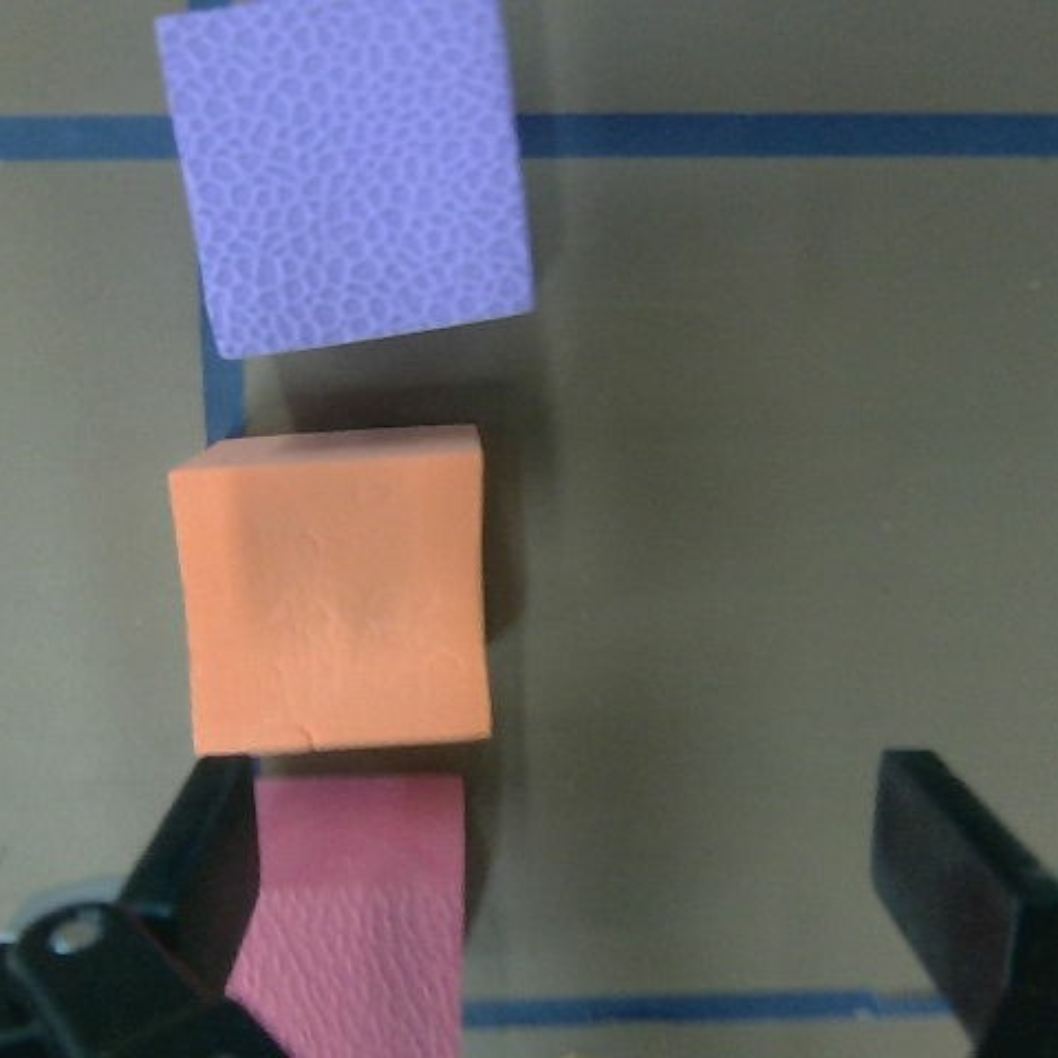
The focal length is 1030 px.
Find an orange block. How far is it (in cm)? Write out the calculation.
Position in the image: (327, 545)
Edges: (187, 600), (481, 581)
Size in pixels = sqrt((481 - 187)^2 + (600 - 581)^2) = 295 px
Actual size ≈ 5.9 cm
Distance from the camera = focal length * actual size / size in pixels = 1030 * 5.9 / 295 = 20.6 cm
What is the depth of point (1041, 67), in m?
0.24
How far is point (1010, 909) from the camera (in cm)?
10.7
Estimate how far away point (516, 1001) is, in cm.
29.1
